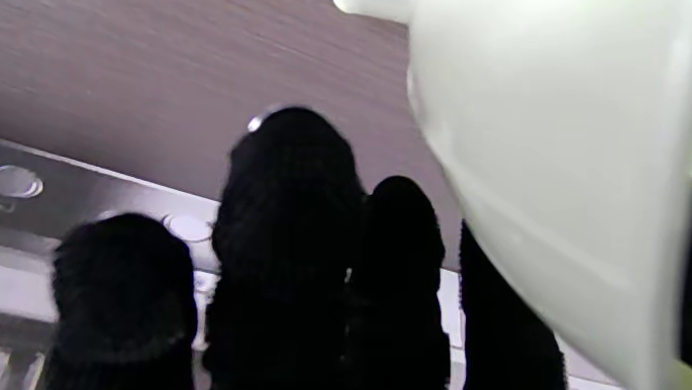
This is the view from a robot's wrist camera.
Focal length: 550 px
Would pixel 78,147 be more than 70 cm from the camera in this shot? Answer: No.
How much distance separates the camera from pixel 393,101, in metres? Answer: 0.202
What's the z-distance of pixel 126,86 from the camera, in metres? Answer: 0.227
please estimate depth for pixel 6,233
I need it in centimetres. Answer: 31.4
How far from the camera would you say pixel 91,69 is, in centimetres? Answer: 21.8
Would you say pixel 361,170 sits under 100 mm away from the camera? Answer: No.
